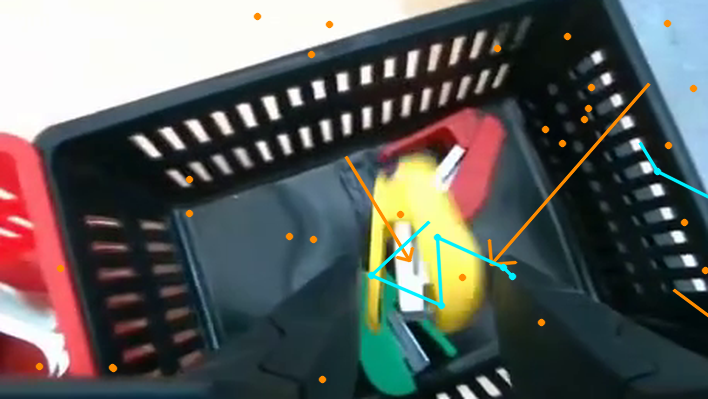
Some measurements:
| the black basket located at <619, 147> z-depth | 14.1 centimeters |
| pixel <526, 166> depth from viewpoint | 17.5 centimeters |
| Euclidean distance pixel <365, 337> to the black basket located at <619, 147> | 9.3 centimeters |
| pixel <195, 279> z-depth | 16.6 centimeters |
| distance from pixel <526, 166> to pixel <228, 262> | 10.7 centimeters |
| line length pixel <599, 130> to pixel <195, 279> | 13.4 centimeters |
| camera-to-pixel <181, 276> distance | 16.2 centimeters |
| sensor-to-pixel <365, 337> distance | 15.0 centimeters |
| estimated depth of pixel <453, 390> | 15.5 centimeters |
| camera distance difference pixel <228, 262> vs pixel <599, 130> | 2.2 centimeters |
